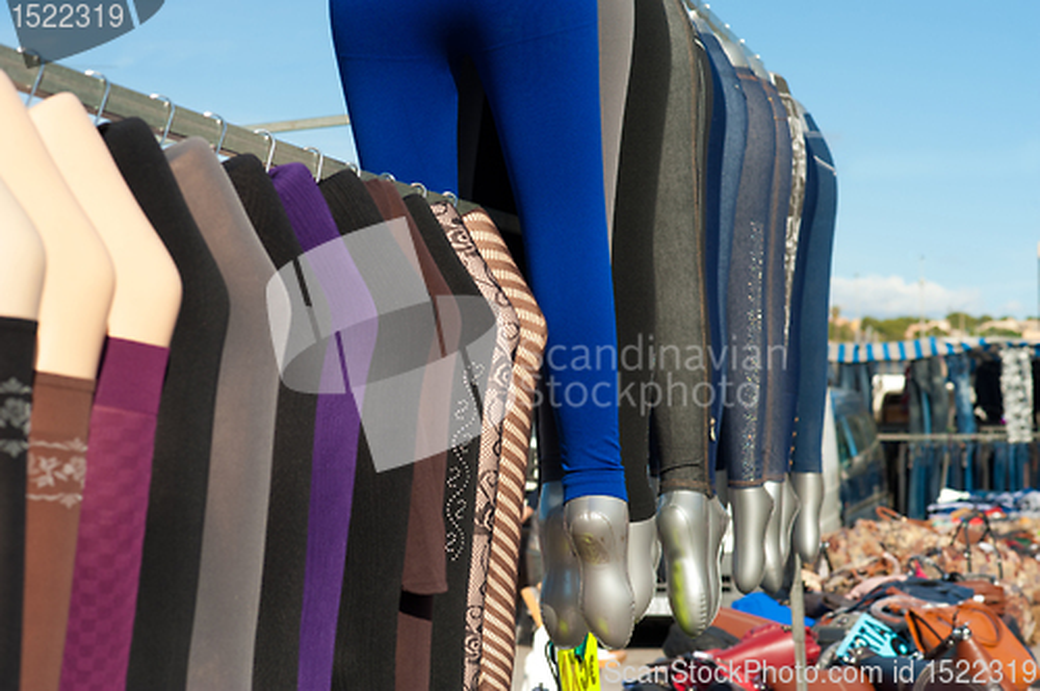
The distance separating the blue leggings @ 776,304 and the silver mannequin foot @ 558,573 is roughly 0.8 meters.
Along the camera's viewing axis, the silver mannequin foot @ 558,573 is 2.1 meters out.
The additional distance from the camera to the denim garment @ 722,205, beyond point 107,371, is 1.1 meters.
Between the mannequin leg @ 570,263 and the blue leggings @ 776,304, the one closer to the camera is the mannequin leg.
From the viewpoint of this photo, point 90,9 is 1.9 meters away.
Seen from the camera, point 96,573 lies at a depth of 1.5 meters.
